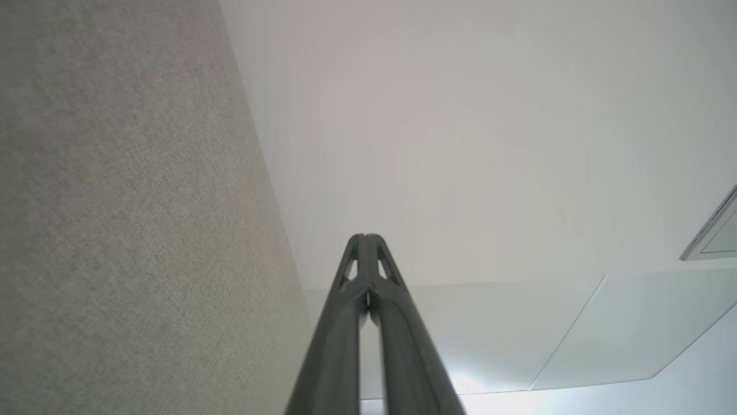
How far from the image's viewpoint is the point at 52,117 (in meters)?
0.124
